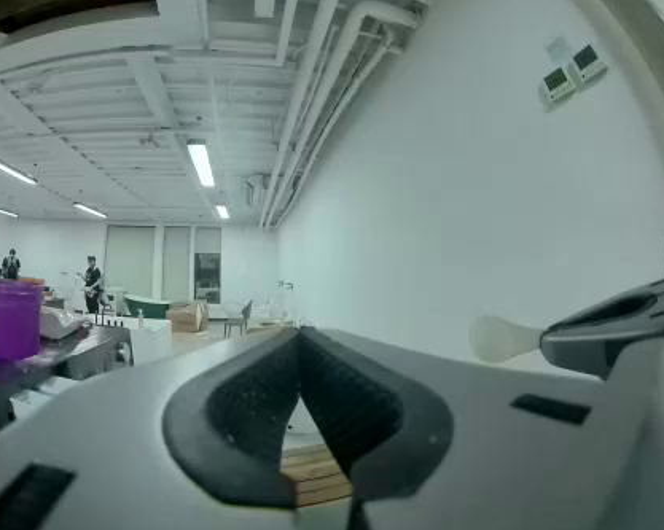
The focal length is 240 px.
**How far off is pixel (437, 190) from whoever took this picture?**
About 1.01 m from the camera.

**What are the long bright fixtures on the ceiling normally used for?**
Lighting the room

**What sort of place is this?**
A large white indoor workspace

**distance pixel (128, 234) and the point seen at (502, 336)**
Estimated: 5.84 m.

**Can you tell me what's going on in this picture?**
A gripper's dark jaws fill the foreground of a bright white room, with a purple container on the left and people standing in the background.

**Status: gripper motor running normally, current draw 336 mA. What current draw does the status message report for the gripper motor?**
The gripper motor's current draw is 336 mA.

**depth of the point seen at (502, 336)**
Estimated at 0.20 m.

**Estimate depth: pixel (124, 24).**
0.57 m, roughly.

